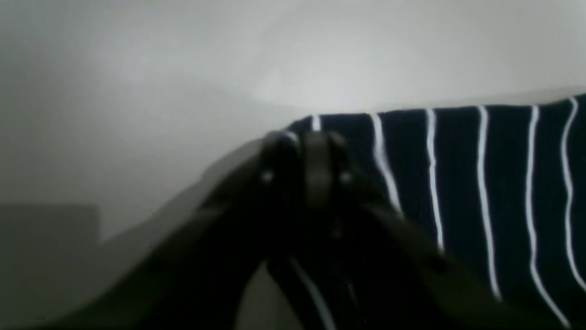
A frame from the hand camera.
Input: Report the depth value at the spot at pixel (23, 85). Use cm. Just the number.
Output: 9.3
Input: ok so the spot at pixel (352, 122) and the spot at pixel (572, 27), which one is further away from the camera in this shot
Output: spot at pixel (572, 27)
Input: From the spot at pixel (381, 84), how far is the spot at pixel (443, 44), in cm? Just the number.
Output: 3.4
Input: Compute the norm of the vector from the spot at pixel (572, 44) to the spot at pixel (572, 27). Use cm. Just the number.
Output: 0.8
